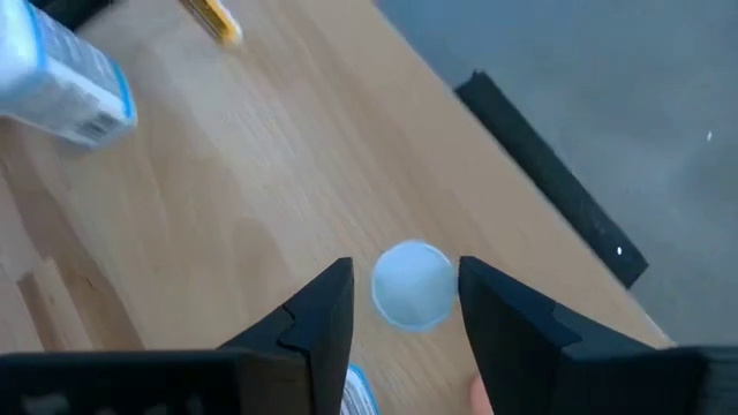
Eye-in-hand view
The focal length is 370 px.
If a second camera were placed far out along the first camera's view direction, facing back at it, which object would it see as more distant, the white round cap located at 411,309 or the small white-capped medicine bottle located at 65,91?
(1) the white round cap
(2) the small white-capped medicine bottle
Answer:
(1)
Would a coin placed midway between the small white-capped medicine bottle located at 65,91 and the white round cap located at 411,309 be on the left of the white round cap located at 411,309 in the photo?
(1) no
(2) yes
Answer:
(2)
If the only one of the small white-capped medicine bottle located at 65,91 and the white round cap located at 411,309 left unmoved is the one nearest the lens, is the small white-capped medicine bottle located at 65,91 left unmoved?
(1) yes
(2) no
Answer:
(2)
